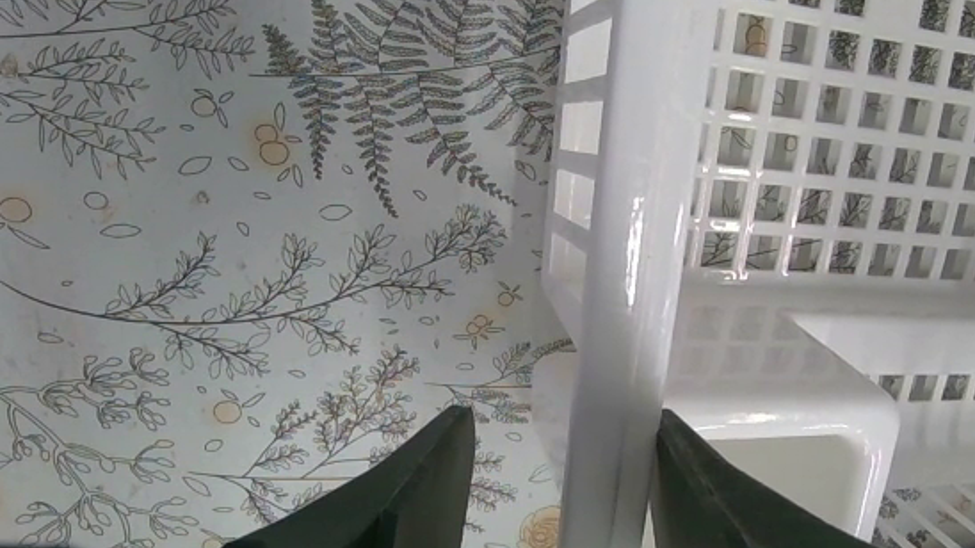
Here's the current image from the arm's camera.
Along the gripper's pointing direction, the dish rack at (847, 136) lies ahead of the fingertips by 0.157 metres.
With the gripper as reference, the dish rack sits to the right.
